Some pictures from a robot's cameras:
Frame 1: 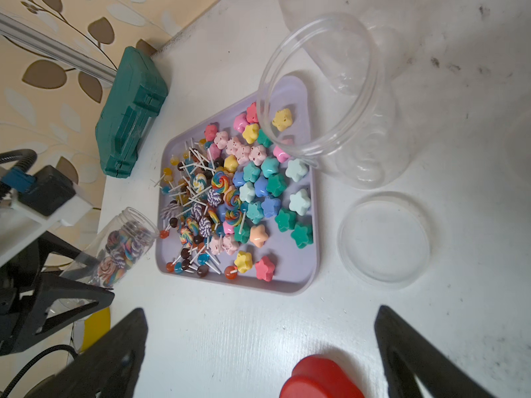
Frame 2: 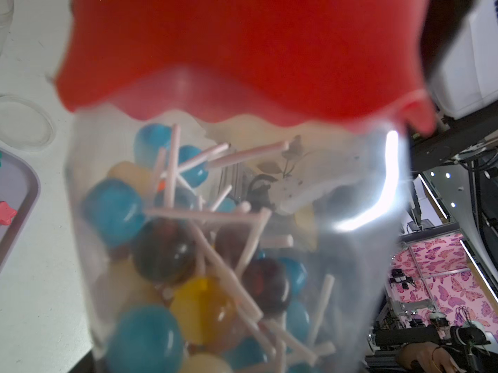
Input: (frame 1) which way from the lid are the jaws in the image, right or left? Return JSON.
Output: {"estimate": "left"}
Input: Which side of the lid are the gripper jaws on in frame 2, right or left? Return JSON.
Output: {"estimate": "right"}
